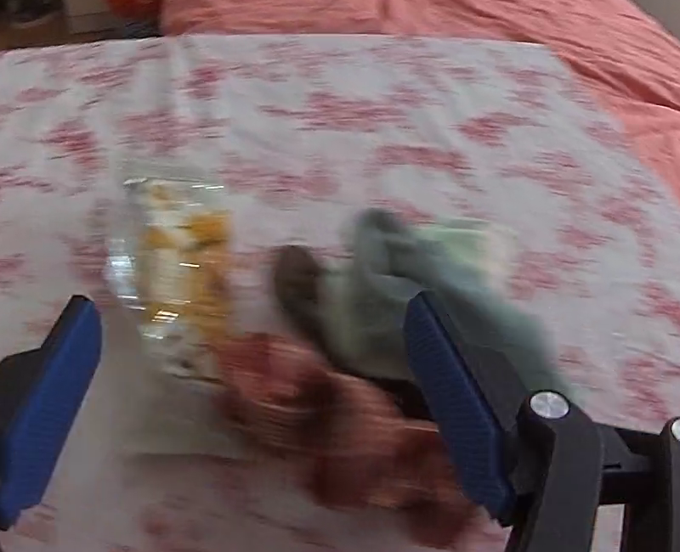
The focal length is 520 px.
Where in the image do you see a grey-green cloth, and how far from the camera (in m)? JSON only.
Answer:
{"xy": [395, 293], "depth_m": 0.174}

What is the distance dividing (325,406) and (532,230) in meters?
0.189

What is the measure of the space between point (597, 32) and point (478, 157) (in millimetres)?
1112

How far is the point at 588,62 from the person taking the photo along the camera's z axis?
3.237ft

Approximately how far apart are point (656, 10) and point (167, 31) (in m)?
2.740

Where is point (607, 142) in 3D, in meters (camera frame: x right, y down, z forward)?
(0.202, -0.088, 0.344)

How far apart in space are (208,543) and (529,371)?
0.399ft

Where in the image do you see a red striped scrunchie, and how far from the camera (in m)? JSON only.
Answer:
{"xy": [344, 437], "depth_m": 0.134}

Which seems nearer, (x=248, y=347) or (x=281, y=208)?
(x=248, y=347)

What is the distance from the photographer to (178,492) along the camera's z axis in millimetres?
172

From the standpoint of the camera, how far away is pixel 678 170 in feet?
2.464

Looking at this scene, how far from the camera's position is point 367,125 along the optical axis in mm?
313

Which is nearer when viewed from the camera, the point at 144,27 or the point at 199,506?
the point at 199,506

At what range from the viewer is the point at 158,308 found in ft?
0.635

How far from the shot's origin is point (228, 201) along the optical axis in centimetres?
25.9

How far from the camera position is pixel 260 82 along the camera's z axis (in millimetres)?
327

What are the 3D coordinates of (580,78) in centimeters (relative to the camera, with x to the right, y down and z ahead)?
(51.1, -37.4, 94.1)

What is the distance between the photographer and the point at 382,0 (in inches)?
40.06

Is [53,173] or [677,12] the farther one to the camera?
[677,12]

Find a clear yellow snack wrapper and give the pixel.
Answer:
(174, 276)
